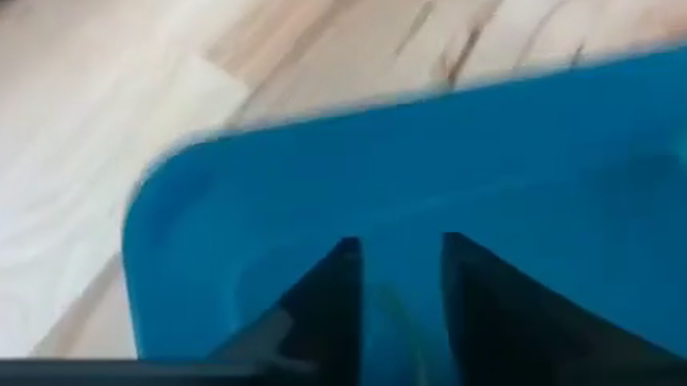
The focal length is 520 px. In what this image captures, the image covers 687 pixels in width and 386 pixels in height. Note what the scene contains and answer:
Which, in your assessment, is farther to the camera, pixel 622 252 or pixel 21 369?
pixel 622 252

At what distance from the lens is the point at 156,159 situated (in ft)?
0.541

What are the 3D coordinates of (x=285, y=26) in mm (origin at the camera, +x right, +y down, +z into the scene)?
(-21, -60, 183)

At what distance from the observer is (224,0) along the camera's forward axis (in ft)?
0.603

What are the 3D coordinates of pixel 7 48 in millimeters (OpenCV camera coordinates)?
(-113, -48, 171)

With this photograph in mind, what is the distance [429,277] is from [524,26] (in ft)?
0.338

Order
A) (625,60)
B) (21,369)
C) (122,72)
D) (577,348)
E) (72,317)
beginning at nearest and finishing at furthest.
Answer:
1. (21,369)
2. (577,348)
3. (625,60)
4. (72,317)
5. (122,72)

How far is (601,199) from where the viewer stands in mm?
169

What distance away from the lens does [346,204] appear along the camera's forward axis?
0.149m

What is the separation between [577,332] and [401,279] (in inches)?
3.72

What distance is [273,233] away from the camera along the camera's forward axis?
0.154m

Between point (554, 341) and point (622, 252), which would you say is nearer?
point (554, 341)

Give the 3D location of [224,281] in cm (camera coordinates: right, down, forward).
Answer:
(-3.4, 2.5, 14.9)

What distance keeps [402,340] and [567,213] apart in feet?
0.221

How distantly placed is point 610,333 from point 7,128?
0.175 meters

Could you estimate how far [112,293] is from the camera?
15.3 cm

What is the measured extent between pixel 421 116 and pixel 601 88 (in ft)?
0.142

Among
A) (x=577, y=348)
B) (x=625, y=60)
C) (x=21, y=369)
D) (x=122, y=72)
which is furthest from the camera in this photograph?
(x=122, y=72)

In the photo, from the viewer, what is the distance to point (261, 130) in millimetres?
96

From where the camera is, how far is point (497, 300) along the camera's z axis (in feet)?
0.245

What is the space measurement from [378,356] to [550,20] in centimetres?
13.8

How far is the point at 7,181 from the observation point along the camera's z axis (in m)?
0.159

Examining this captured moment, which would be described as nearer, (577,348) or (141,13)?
(577,348)
